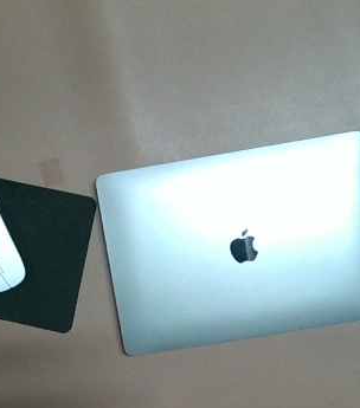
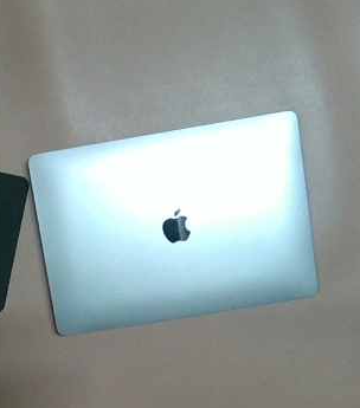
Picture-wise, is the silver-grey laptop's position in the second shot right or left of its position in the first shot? Left
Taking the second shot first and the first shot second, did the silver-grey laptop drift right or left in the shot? Right
